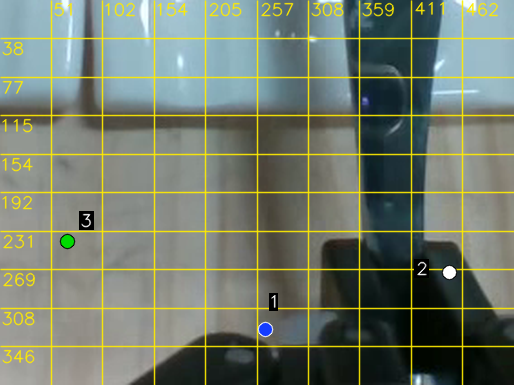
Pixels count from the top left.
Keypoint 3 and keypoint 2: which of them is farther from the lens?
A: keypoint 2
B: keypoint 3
B
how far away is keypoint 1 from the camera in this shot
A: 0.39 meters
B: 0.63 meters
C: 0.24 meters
C
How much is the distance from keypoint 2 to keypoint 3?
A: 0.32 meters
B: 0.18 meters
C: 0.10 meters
C
